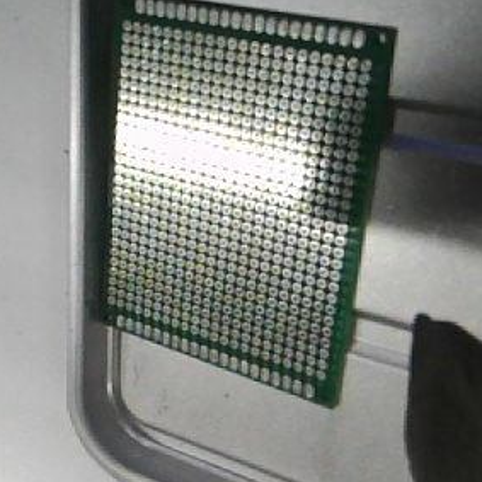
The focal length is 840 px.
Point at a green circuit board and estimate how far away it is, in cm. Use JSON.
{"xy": [252, 125], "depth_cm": 17.0}
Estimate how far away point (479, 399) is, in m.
0.09
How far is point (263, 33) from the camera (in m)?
0.16
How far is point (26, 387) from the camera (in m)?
0.23
